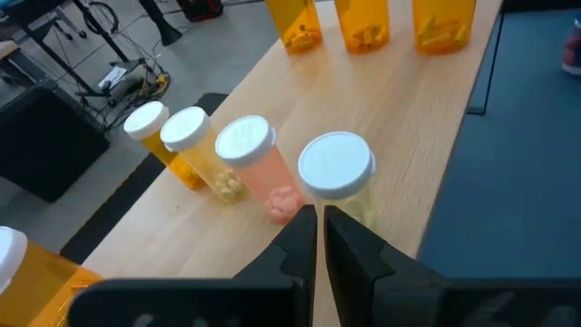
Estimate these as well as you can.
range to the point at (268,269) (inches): 2.4
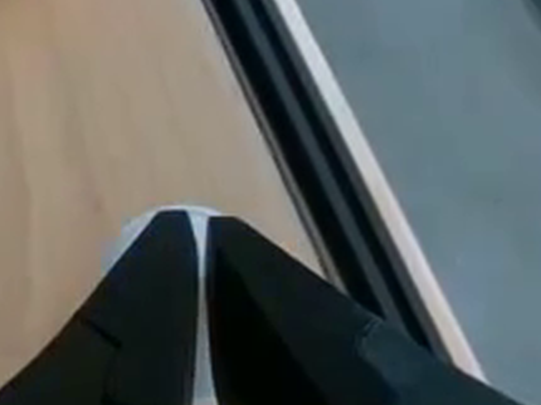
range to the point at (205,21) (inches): 7.8
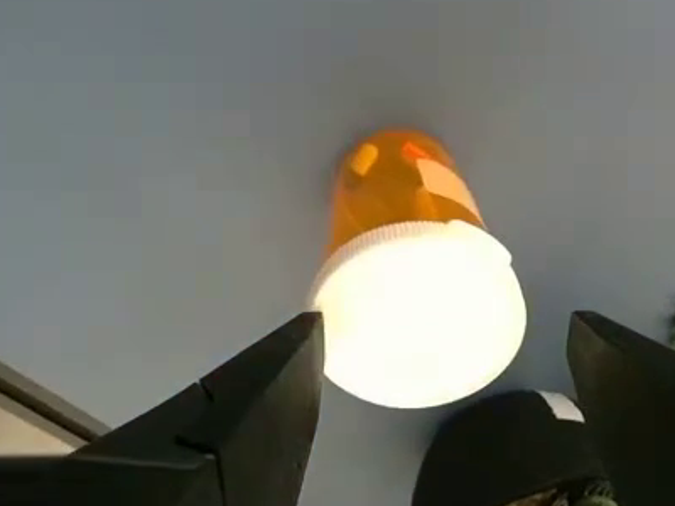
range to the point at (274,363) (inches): 3.2
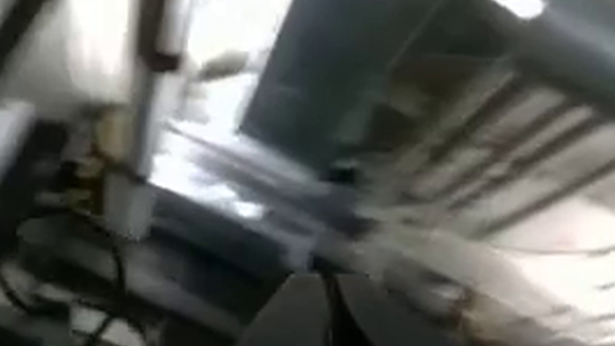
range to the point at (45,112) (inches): 165.2
